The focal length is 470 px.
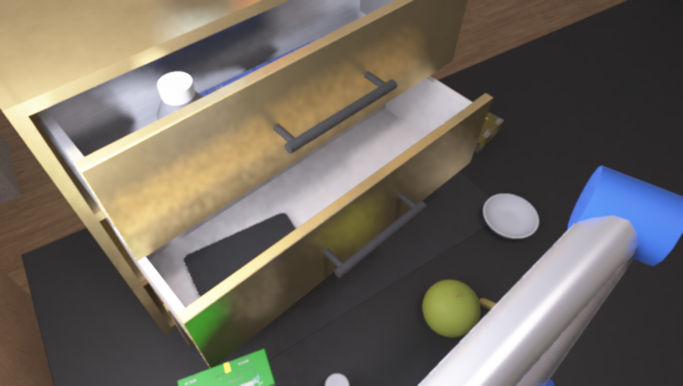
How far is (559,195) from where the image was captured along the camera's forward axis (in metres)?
0.877

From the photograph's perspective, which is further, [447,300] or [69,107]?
[447,300]

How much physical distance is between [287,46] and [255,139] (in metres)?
0.246

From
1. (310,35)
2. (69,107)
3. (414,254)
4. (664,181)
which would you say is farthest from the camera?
(664,181)

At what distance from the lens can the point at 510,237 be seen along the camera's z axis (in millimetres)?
787

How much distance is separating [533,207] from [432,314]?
0.299 m

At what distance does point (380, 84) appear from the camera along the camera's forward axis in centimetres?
49.3

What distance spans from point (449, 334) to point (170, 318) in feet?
1.345

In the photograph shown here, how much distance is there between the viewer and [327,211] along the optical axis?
49.1cm

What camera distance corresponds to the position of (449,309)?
0.655 metres

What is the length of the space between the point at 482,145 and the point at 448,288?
37.4 centimetres

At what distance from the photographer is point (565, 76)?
43.20 inches

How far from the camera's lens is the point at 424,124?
2.384ft

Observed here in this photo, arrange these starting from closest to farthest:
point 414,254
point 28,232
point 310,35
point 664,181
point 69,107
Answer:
point 69,107 → point 310,35 → point 414,254 → point 664,181 → point 28,232

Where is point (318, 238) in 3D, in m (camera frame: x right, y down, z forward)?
(-0.024, 0.048, 0.500)

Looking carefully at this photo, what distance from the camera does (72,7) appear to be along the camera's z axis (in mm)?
435

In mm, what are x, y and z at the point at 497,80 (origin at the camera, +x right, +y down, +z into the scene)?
(359, -259, 1083)

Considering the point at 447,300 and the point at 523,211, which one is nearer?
the point at 447,300

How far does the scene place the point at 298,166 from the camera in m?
0.696

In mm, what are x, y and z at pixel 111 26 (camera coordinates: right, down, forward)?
(-205, -149, 418)

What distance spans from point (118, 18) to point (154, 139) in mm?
146

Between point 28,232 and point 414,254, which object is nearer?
point 414,254

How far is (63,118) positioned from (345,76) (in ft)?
0.955
